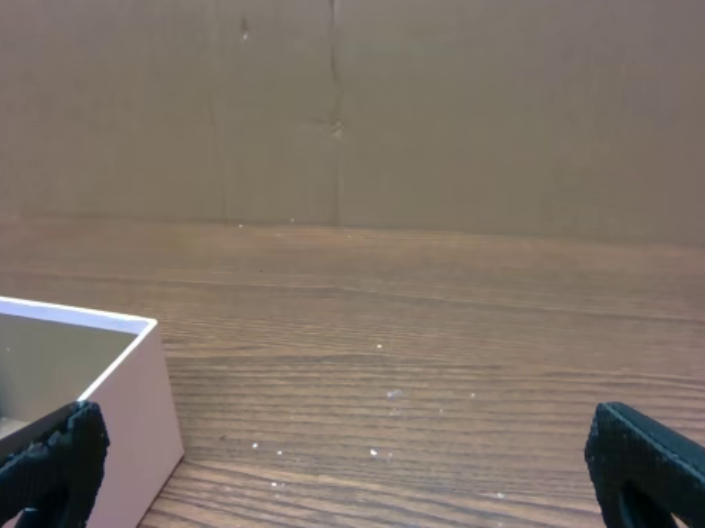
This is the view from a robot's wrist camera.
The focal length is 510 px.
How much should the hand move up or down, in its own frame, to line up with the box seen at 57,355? down by 0.120 m
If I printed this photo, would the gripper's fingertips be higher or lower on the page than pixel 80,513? higher
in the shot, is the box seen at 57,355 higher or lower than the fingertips higher
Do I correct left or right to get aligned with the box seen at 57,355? left
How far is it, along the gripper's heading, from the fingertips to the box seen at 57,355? ~0.181 m
